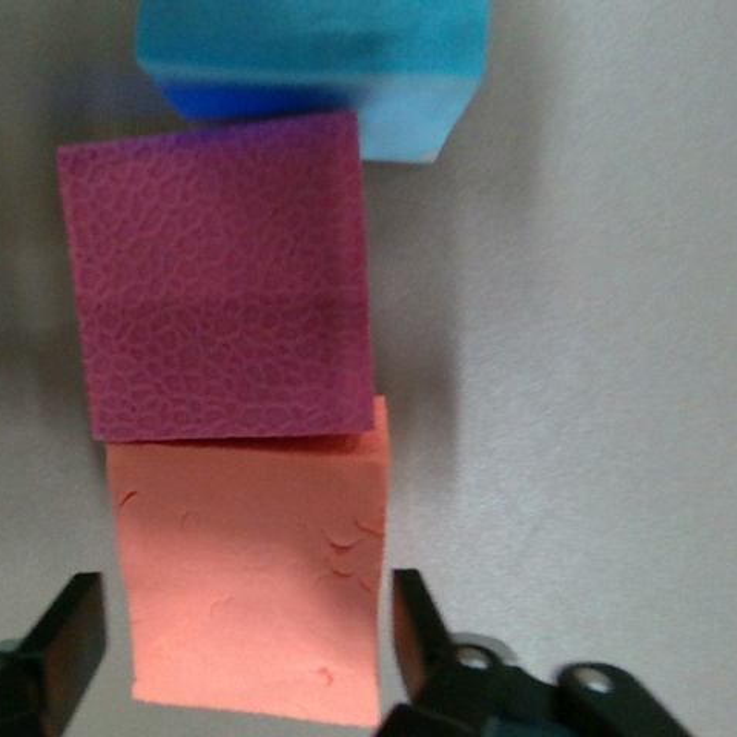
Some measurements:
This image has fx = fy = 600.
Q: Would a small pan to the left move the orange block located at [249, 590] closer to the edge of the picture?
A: no
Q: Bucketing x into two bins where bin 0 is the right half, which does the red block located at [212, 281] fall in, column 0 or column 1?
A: column 1
